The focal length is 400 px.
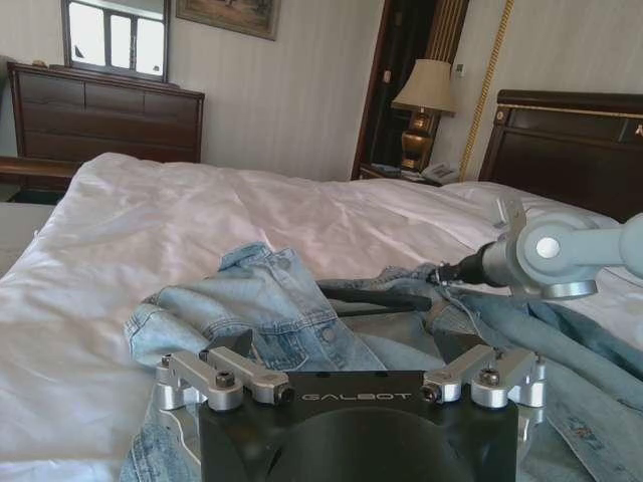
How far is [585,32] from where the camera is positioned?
1818 mm

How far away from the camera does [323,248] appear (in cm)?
91.2

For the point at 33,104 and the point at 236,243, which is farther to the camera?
the point at 33,104

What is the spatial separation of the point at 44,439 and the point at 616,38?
2.289 m

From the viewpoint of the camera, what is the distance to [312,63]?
3.339 meters

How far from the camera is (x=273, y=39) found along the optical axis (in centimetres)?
314.4

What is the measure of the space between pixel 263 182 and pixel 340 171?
2383mm

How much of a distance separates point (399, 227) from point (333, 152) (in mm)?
2651

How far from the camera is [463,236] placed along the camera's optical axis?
112.4 cm

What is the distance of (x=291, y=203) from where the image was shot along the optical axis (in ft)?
4.207

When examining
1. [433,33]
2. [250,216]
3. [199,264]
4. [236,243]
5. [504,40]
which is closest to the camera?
[199,264]

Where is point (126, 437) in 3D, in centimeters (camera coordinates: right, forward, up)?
(-18.3, 36.6, -17.7)

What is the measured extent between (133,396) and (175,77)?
306.8cm

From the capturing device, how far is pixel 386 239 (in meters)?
1.084

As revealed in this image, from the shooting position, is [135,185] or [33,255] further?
[135,185]

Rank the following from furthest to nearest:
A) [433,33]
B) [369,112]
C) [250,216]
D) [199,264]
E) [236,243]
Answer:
[369,112] → [433,33] → [250,216] → [236,243] → [199,264]

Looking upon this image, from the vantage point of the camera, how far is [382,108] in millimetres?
3574

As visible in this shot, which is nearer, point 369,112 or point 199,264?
point 199,264

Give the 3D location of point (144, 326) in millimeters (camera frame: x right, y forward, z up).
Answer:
(-200, 442, -90)

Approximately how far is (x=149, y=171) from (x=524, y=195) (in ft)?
5.331

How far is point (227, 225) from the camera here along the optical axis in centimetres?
93.5

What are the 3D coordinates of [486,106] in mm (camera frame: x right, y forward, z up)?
(965, 2328, 825)

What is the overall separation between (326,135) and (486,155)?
1.687m
